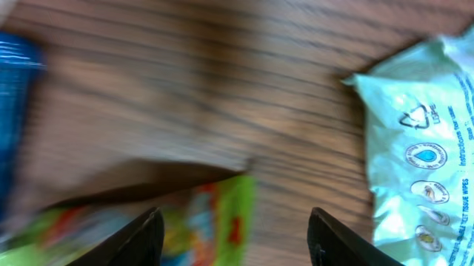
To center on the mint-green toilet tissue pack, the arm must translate right.
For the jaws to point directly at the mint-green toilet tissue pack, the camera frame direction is up.
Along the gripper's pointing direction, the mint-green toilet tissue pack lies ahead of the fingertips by 2.8 cm.
